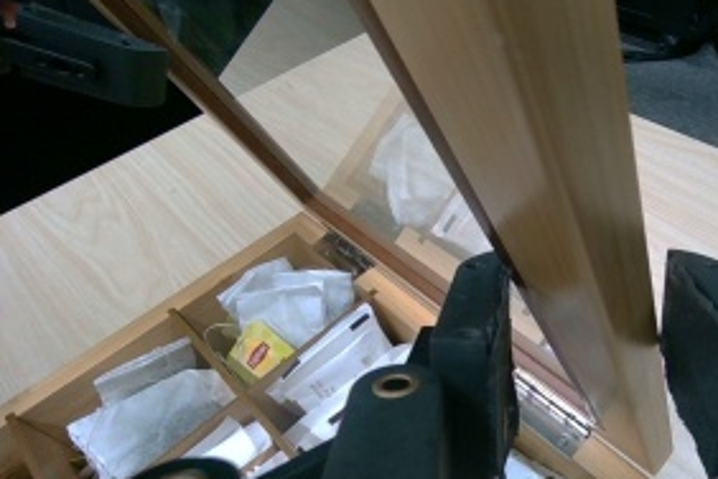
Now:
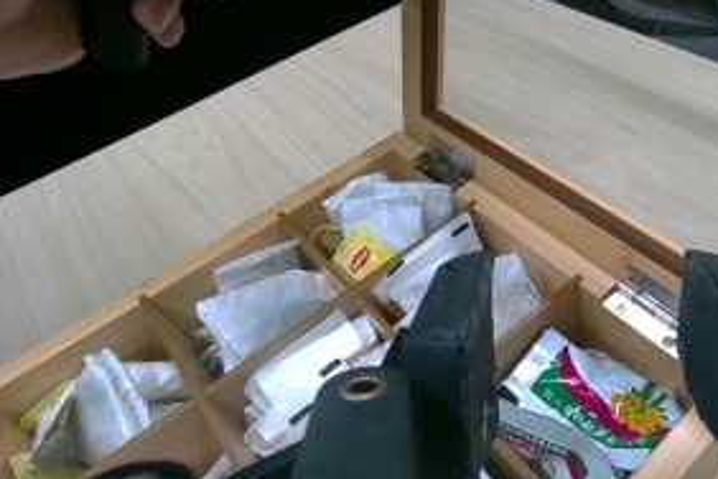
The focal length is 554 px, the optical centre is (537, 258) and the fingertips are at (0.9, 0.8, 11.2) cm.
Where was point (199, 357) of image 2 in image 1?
[79, 474]
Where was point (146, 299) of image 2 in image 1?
[14, 418]
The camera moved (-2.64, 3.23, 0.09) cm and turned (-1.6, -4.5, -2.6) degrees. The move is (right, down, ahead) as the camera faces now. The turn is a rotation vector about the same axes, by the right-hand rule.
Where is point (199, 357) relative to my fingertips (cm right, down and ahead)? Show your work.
Match in image 1: (79, 474)
Lens distortion: small
Without the rotation = (79, 474) rotated by (1.6, 4.5, 2.6) degrees = (144, 426)
Shift in y = 426 - 357 = 69 px
Pixels from centre = 426 - 258 = 168 px
Depth = (focal length · move down - pixels from centre · move ahead) / shift = (554 · 3.23 - 168 · 0.09) / 69 = (1789.42 - 15.12) / 69 = 1774.3 / 69 = 25.7 cm
Right of the camera ≈ -15.8 cm
Down from the camera ≈ 4.7 cm
From the fingertips = (right, down, depth) - fingertips = (-15.8, 4.7, 25.7) - (0.9, 0.8, 11.2) = (-16.7, 3.9, 14.5) cm
If I closed now, would that point be between the fingertips? no
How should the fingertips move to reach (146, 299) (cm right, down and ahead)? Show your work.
Match in image 1: (14, 418)
Lens distortion: small
Without the rotation = (14, 418) rotated by (1.6, 4.5, 2.6) degrees = (88, 370)
Shift in y = 370 - 299 = 71 px
Pixels from centre = 370 - 258 = 112 px
Depth = (focal length · move down - pixels from centre · move ahead) / shift = (554 · 3.23 - 112 · 0.09) / 71 = (1789.42 - 10.08) / 71 = 1779.34 / 71 = 25.1 cm
Right of the camera ≈ -17.9 cm
Down from the camera ≈ 1.9 cm
From the fingertips = (right, down, depth) - fingertips = (-17.9, 1.9, 25.1) - (0.9, 0.8, 11.2) = (-18.8, 1.1, 13.9) cm
If I closed now, would that point be between the fingertips? no
